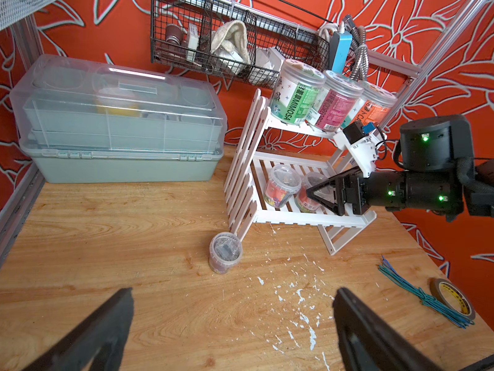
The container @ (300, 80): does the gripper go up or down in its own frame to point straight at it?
up
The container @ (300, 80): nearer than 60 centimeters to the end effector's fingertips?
yes
